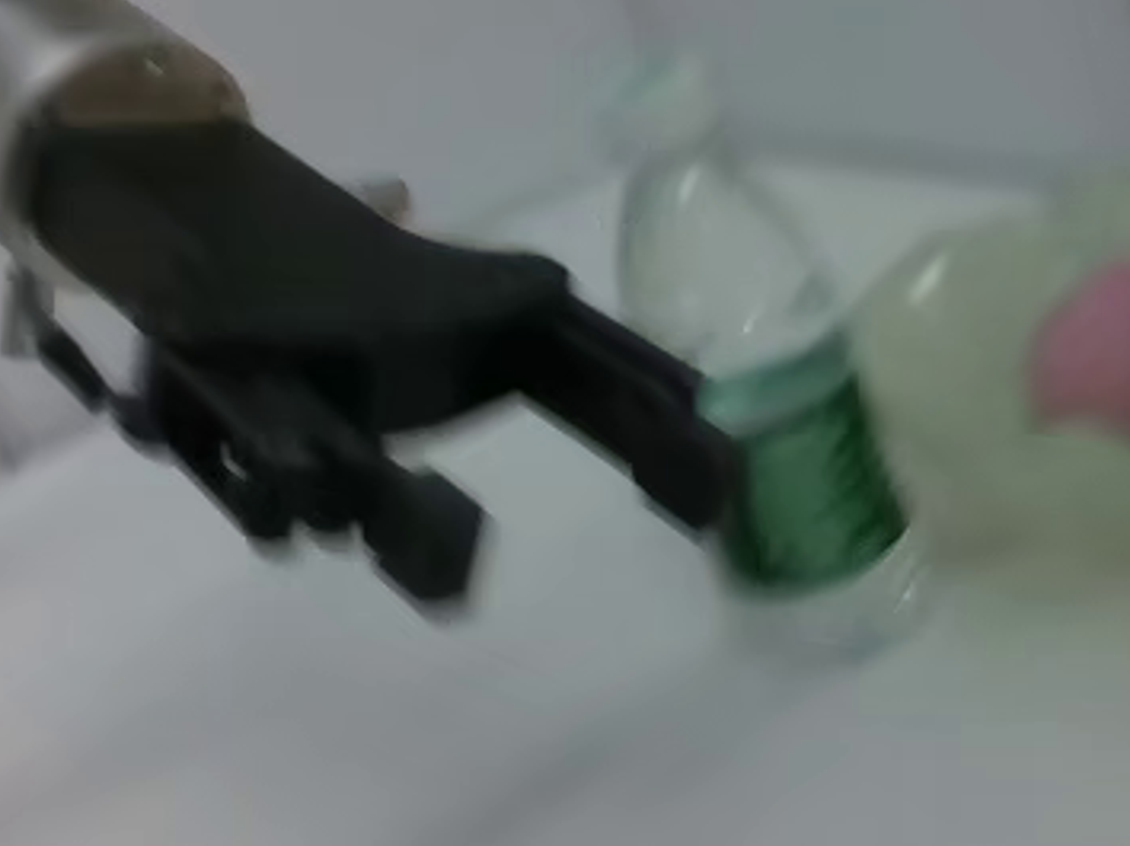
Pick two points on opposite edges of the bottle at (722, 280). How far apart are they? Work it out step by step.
Physical span ≈ 17.2 cm
Edge pixels: (645, 72), (860, 649)
Apparent span = √((860 − 645)² + (649 − 72)²) = 616 px
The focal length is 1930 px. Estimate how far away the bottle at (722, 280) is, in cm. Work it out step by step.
Depth = focal length × physical span / apparent span = 1930 × 17.2 / 616 = 53.9 cm
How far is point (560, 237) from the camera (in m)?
1.012
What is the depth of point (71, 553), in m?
0.815
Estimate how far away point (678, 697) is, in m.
0.561
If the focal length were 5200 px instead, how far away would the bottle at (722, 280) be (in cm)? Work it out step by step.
Depth = focal length × physical span / apparent span = 5200 × 17.2 / 616 = 145.2 cm
